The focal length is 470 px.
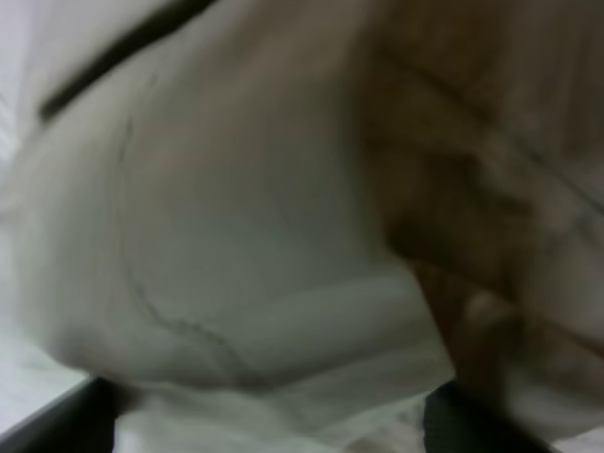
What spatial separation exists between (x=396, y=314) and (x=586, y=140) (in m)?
0.049

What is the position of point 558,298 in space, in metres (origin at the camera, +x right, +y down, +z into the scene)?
(0.055, 0.016, 0.104)

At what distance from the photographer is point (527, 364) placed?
0.339ft

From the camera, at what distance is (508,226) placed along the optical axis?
9.7cm

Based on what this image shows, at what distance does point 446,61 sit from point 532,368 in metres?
0.068

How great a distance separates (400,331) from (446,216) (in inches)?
0.98

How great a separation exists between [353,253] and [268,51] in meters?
0.042

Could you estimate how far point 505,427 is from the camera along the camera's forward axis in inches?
2.81

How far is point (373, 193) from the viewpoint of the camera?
0.300 ft

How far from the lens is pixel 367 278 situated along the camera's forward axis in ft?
0.307

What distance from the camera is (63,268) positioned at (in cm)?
11.1

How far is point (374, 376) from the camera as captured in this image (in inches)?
3.85

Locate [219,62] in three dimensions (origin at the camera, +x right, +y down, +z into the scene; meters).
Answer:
(-0.016, -0.031, 0.089)

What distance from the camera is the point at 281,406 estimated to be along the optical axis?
10.1cm

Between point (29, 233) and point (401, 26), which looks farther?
point (29, 233)

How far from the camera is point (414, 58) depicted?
86 mm

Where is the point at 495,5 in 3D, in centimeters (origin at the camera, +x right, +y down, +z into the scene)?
(3.4, -4.0, 8.6)

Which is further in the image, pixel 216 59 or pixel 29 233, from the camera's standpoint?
pixel 29 233

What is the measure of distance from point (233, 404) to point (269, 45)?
0.075m

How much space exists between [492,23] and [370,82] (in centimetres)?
2.4
